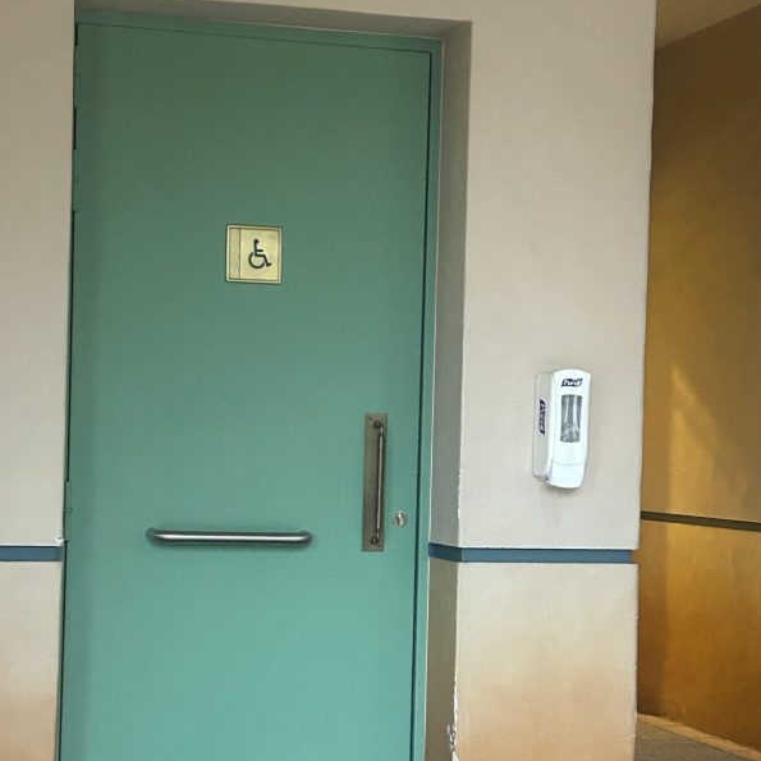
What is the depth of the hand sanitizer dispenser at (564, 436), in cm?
425.0
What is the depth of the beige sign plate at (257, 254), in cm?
433.6
